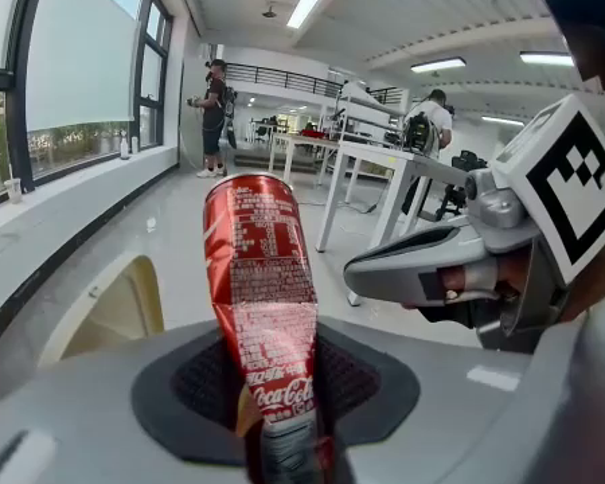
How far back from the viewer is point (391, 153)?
0.768 meters

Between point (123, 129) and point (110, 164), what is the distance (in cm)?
75.6

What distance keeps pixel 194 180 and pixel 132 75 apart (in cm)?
153.0

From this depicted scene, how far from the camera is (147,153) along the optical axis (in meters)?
1.820

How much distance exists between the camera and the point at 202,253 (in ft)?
3.765

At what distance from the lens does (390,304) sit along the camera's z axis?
1123mm

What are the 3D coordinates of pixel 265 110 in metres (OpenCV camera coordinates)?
(-0.927, -3.623, 4.858)

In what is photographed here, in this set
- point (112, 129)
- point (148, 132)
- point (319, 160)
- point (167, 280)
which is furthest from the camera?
point (319, 160)

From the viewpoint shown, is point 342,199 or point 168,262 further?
point 342,199

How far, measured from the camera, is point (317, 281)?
1171 millimetres

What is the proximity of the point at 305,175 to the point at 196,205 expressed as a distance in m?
2.684

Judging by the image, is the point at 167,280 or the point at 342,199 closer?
the point at 167,280

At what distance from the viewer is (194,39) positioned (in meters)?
2.197

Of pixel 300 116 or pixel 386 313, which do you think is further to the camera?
pixel 300 116

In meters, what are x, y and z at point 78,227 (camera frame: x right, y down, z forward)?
(-1.353, -0.048, 0.794)

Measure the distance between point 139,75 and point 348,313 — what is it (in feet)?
10.075

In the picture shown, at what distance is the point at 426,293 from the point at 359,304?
102.5 centimetres

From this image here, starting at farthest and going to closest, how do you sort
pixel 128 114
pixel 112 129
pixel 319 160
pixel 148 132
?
pixel 319 160 → pixel 148 132 → pixel 128 114 → pixel 112 129

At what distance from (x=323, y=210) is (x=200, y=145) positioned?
221.7 centimetres

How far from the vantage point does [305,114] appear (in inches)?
201.16

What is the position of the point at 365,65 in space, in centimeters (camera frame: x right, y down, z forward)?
(162.0, -399.7, 369.3)

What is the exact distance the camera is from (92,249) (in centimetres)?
85.5

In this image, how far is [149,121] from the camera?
212.1 centimetres
